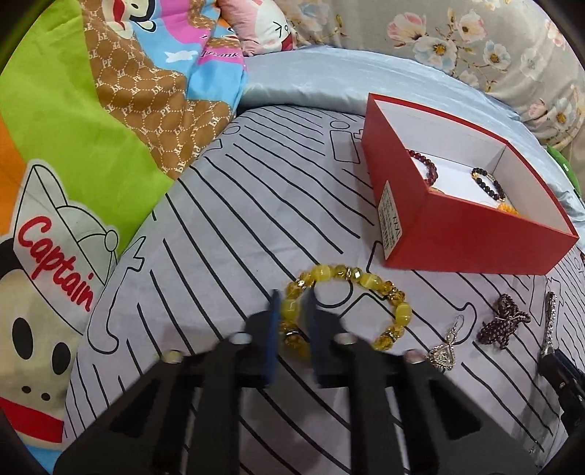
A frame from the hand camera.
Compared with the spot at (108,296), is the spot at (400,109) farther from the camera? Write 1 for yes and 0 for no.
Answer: 1
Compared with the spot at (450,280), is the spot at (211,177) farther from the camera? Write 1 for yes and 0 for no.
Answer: 1
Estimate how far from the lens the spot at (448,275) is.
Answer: approx. 133 mm
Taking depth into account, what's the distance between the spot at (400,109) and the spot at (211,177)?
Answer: approx. 217 mm
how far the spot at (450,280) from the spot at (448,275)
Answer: approx. 4 mm
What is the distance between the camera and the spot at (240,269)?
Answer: approx. 136 mm
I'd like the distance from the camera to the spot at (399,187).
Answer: approx. 124 mm
